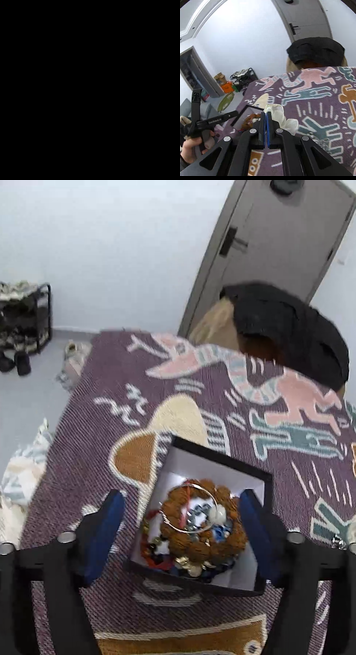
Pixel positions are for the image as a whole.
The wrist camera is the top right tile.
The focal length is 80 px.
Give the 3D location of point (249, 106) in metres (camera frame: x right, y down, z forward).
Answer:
(-0.079, 0.079, 0.341)

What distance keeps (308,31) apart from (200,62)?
112.52 inches

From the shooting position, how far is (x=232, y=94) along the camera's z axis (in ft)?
7.778

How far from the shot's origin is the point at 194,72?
6.842ft

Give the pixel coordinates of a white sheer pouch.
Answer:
(277, 111)

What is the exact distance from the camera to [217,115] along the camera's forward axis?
1.338 metres

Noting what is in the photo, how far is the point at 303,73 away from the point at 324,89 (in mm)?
152

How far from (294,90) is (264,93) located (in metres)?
0.168

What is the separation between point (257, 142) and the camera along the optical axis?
6.5 centimetres

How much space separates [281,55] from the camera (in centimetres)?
160.0

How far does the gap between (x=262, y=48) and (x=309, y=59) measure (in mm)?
1289

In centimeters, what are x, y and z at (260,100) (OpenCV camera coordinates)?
(-3.7, 6.3, 42.4)

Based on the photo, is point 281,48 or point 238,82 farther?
point 238,82

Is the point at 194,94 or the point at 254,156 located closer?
the point at 194,94

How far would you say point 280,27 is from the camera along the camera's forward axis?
1234 mm

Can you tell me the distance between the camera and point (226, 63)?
1.993 m

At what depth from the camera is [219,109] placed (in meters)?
1.978

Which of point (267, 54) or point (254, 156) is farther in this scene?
point (267, 54)
